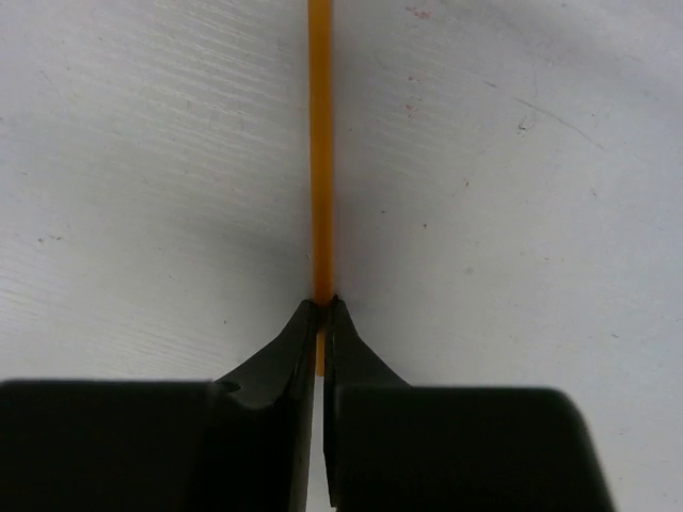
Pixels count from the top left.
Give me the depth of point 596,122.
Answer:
approx. 10.9 cm
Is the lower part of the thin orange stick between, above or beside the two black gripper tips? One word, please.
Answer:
Between
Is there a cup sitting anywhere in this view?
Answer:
No, there's no cup.
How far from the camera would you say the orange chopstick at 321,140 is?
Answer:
approx. 11.3 cm
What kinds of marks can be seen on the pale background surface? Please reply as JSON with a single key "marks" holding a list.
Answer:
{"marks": ["small dark specks", "reddish spots", "thin scratch", "faint fine lines"]}
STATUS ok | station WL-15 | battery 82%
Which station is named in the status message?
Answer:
Station WL-15
